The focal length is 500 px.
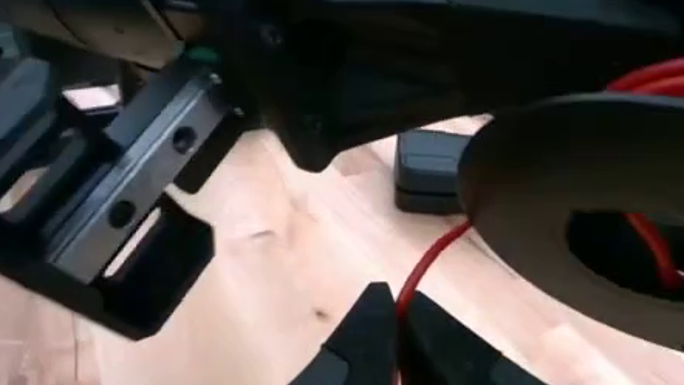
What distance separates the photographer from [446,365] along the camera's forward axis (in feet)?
0.229

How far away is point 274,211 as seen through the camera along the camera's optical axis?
406 millimetres

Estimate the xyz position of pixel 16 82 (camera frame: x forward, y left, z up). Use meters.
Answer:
(0.086, 0.055, 0.019)

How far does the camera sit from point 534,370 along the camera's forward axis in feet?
0.916

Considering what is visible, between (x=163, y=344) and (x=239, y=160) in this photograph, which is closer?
(x=163, y=344)

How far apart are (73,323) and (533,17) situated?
1.004 feet

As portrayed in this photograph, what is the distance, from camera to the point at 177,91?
112mm

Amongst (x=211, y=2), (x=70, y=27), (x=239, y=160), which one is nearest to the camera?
(x=211, y=2)

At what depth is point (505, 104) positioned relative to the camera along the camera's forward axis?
102 mm

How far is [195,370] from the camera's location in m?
0.272

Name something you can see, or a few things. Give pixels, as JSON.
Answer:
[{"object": "red cord", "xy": [432, 257]}, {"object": "dark disc", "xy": [670, 235]}]

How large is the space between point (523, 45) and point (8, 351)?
1.023ft

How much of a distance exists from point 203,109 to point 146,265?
0.040 m

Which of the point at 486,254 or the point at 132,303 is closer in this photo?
the point at 132,303

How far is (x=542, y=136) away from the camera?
73 mm

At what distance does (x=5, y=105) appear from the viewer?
8.3cm

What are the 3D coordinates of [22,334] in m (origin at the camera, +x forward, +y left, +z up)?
(0.287, 0.186, -0.083)

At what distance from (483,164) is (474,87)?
0.072 feet
